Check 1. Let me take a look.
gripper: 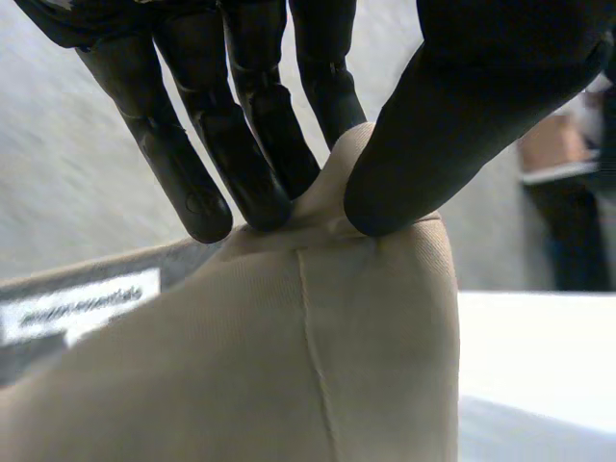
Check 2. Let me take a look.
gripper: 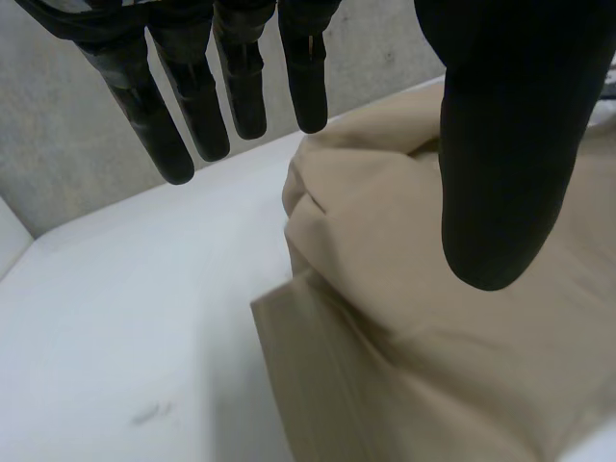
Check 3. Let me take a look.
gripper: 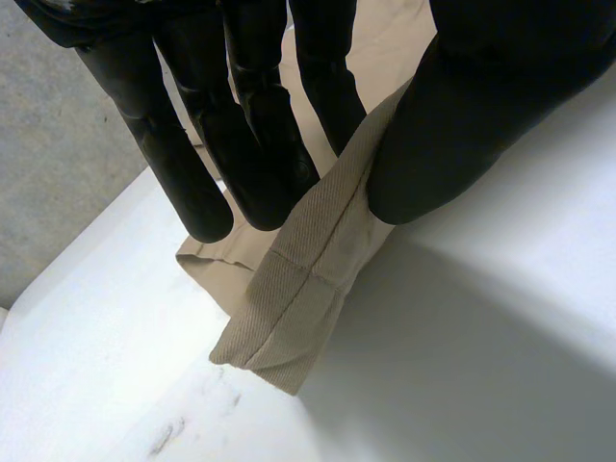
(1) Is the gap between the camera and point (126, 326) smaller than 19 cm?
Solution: nope
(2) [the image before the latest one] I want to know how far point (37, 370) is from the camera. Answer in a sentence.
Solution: I'd say 31.9 cm.
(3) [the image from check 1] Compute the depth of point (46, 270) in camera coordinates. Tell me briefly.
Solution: 52.4 cm.
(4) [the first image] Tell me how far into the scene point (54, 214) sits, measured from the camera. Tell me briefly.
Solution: 53.7 cm.
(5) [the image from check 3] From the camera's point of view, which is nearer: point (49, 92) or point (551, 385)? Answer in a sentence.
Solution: Point (551, 385) is closest.
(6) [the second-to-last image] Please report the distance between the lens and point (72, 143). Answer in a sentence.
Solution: It's 66.6 cm away.
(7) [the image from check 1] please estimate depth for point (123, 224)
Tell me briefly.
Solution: About 59.2 cm.
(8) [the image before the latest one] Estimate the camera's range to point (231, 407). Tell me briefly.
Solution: Depth: 23.0 cm.
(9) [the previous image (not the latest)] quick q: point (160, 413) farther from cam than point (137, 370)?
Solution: nope
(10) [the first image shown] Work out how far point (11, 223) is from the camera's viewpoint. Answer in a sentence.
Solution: It's 50.5 cm away.
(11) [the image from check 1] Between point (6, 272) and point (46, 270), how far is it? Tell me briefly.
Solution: Roughly 4.4 cm in a straight line.
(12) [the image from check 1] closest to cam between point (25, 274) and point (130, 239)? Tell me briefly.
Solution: Looks like point (25, 274).
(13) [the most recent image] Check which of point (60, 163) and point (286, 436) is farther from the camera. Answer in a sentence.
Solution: Point (60, 163) is the farther one.
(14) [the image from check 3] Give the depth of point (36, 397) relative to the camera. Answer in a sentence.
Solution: It's roughly 33.6 cm from the lens.
